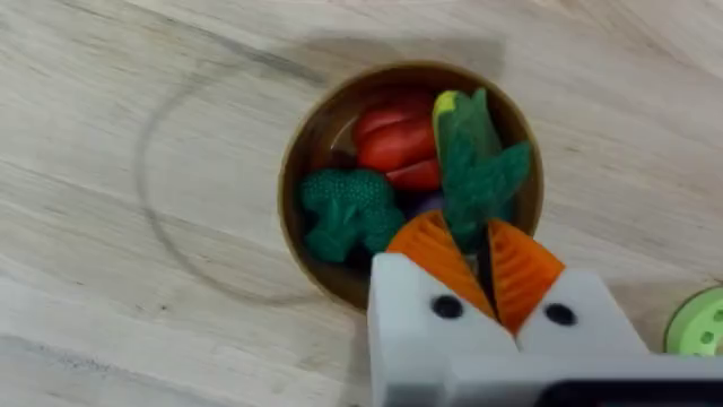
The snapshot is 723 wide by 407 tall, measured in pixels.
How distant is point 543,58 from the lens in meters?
0.294

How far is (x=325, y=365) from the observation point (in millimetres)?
341

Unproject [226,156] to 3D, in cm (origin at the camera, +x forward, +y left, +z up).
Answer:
(30.7, 9.8, 3.8)

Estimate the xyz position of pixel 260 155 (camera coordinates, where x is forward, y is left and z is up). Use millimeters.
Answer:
(307, 73, 39)

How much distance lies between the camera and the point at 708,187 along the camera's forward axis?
1.029ft

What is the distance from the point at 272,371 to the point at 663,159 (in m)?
0.348

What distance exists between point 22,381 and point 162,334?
0.127 m

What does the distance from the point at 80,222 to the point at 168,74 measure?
133 mm

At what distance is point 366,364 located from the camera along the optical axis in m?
0.341

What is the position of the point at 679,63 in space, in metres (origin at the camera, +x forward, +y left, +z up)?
(0.295, -0.231, 0.103)

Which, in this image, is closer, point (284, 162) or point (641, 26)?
point (284, 162)

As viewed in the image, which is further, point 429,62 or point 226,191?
point 226,191

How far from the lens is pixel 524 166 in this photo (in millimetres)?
190

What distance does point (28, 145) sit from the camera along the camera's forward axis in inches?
11.99

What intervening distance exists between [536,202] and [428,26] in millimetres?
151

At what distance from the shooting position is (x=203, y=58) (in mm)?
293

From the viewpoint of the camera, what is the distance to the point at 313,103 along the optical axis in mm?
300

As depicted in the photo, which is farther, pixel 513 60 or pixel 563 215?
pixel 563 215

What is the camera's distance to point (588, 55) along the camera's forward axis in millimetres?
294

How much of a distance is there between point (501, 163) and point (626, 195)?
0.190 metres

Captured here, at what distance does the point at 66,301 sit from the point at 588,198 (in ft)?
1.368
